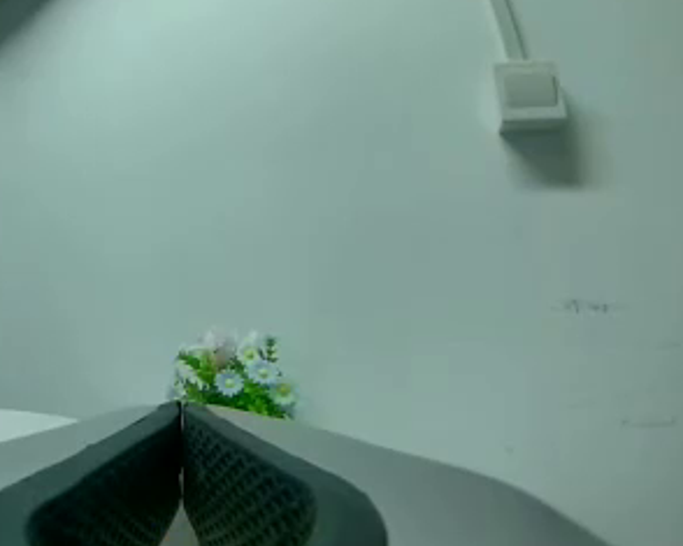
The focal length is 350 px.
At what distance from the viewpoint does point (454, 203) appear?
0.51 m

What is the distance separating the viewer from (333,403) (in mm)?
542

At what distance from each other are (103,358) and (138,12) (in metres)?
0.91

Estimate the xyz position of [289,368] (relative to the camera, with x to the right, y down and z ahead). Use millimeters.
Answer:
(-76, 151, 558)

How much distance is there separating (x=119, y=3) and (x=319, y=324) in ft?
3.33

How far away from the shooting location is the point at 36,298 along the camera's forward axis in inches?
29.36

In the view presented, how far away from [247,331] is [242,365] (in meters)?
0.14

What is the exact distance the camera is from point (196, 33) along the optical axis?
2.031 ft

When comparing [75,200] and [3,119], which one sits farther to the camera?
[3,119]

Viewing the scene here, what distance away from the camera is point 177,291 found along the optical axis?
0.62 meters

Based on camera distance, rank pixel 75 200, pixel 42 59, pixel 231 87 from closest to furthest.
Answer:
pixel 231 87 → pixel 75 200 → pixel 42 59

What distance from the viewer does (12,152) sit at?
0.81 meters

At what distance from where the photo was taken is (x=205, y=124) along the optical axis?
1.998 ft

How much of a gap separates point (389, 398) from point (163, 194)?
1.800 ft

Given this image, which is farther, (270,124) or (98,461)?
(270,124)

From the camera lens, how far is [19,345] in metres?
0.77

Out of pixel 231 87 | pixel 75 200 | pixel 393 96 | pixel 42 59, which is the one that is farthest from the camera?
pixel 42 59

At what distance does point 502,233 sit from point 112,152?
0.80 m

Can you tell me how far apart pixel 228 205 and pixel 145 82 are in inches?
16.00

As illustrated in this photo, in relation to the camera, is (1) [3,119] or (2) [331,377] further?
(1) [3,119]

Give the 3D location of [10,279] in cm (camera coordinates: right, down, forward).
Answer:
(-104.2, 4.8, 79.4)

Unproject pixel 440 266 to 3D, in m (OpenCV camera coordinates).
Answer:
(0.135, -0.009, 0.514)

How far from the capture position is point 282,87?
0.57 m
